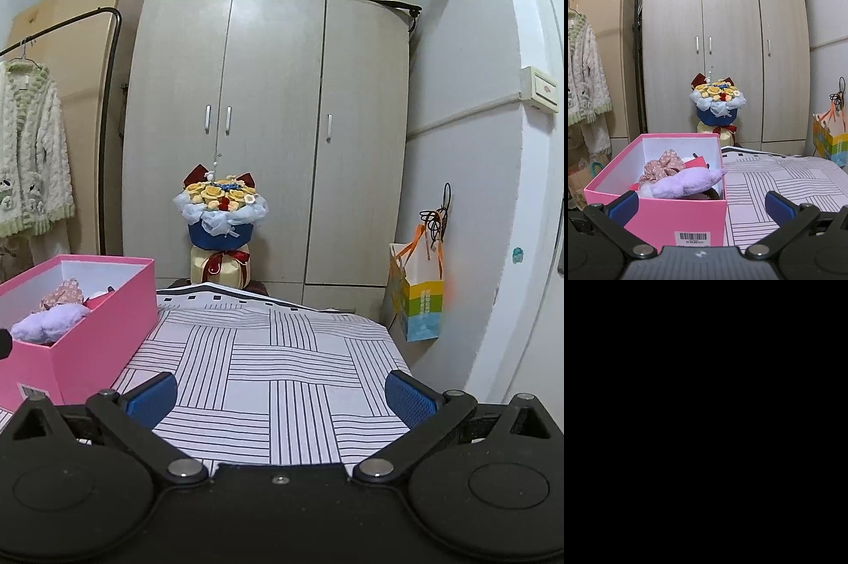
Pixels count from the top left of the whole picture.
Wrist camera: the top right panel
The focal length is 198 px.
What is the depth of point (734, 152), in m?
0.674
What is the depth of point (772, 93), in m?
1.130
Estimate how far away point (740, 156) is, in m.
0.647
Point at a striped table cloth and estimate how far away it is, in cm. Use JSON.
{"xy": [790, 184], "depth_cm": 45.1}
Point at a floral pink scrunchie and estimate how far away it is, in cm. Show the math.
Location: (662, 165)
Edge pixels: (638, 181), (680, 157)
Size in pixels = √((680 − 638)² + (181 − 157)²) = 48 px
Real size ≈ 9.9 cm
Depth = focal length × real size / size in pixels = 198 × 9.9 / 48 = 40.8 cm
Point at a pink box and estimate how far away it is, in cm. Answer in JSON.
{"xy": [671, 221], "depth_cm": 24.6}
